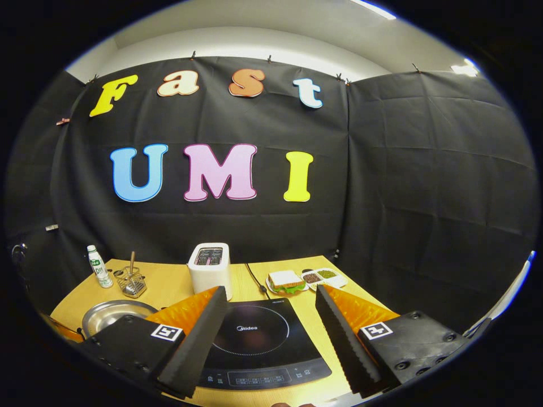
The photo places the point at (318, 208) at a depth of 43.7 inches.
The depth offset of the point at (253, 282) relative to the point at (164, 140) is -4.3 inches.
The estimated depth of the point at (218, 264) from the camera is 20.5 inches.
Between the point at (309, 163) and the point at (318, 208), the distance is 12.6 inches.
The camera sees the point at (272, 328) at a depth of 14.2 inches.
